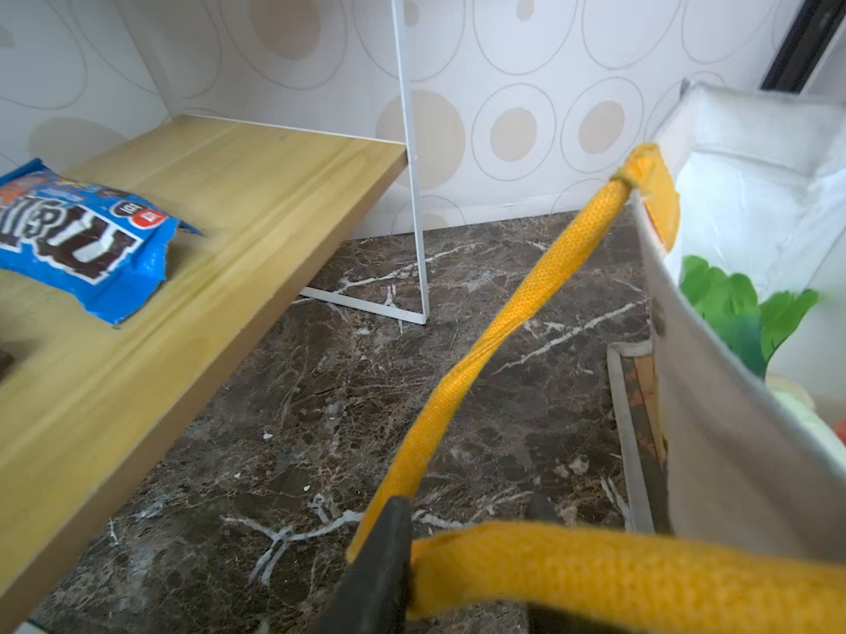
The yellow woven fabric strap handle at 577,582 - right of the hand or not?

Yes

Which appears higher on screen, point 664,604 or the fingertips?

The fingertips

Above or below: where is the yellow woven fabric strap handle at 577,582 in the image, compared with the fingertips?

Below

